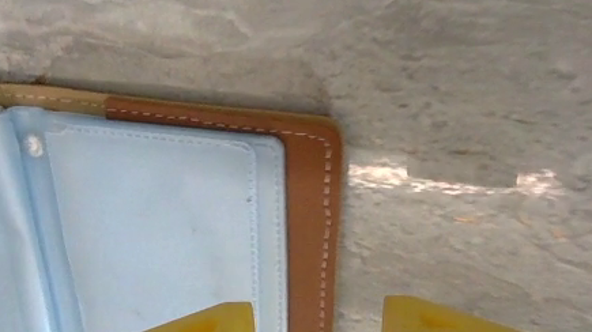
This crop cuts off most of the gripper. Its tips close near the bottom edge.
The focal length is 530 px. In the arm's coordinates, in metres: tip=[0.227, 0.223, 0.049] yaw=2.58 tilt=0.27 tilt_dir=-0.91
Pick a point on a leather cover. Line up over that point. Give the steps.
Leather cover: at (309, 136)
Where the gripper would land: (356, 219)
Error right in the picture: about -0.009 m
Error up in the picture: about 0.023 m
Picture right, in the arm's axes = (cos(yaw), sin(yaw)) = (cos(2.58), sin(2.58)) = (-0.846, 0.533)
Picture up, in the arm's axes = (-sin(yaw), cos(yaw)) = (-0.533, -0.846)
Move = error right * picture right + error up * picture up = -0.009 * (-0.846, 0.533) + 0.023 * (-0.533, -0.846) = (-0.005, -0.024) m
Goal = tip + move = (0.227, 0.223) + (-0.005, -0.024) = (0.222, 0.199) m
Length of the move = sqrt((-0.005)^2 + (-0.024)^2) = 0.025 m
Lined up to begin with (within 0.02 m)? 0.025 >= 0.02, so no
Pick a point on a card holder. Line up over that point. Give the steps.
Card holder: at (44, 237)
Where the gripper would land: (356, 219)
Error right in the picture: about -0.080 m
Error up in the picture: about -0.009 m
Picture right, in the arm's axes = (cos(yaw), sin(yaw)) = (cos(2.58), sin(2.58)) = (-0.846, 0.533)
Picture up, in the arm's axes = (-sin(yaw), cos(yaw)) = (-0.533, -0.846)
Move = error right * picture right + error up * picture up = -0.080 * (-0.846, 0.533) + (-0.009) * (-0.533, -0.846) = (0.072, -0.035) m
Goal = tip + move = (0.227, 0.223) + (0.072, -0.035) = (0.299, 0.188) m
Length of the move = sqrt(0.072^2 + (-0.035)^2) = 0.080 m
Lined up to begin with (within 0.02 m)? 0.080 >= 0.02, so no
